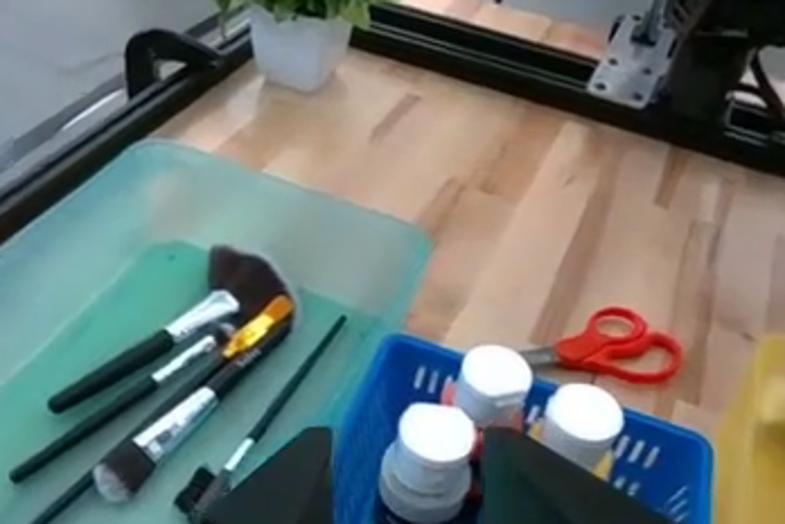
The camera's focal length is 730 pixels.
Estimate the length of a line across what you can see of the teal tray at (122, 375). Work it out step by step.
Real span ≈ 15.0 cm
Endpoints: (16, 234), (192, 469)
Span in the image = √((192 - 16)² + (469 - 234)²) = 294 px
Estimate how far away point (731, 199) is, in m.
0.56
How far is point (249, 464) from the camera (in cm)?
36.0
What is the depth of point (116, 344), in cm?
40.7
